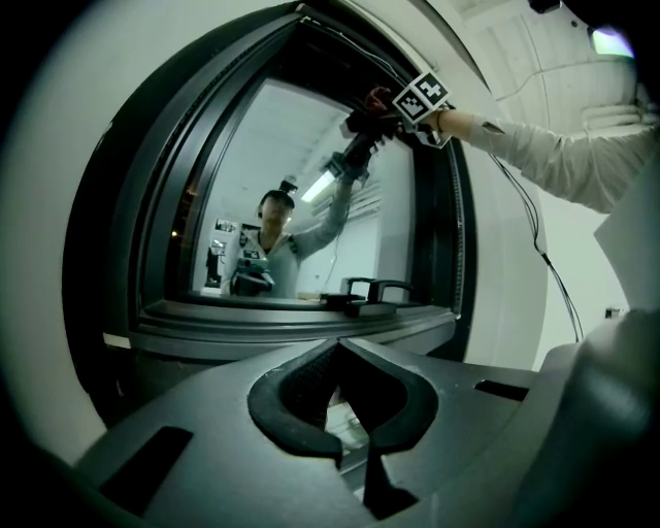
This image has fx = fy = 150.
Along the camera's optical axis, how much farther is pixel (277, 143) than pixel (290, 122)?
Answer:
The depth offset of pixel (277, 143) relative to pixel (290, 122) is 0.33m.
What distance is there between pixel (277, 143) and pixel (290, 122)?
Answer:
The straight-line distance between pixel (277, 143) and pixel (290, 122) is 0.42m.
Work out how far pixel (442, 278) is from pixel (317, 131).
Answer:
The segment joining pixel (442, 278) and pixel (317, 131) has a length of 2.14m.
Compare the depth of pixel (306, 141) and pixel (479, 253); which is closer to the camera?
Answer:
In this photo, of pixel (306, 141) and pixel (479, 253), the one closer to the camera is pixel (479, 253).
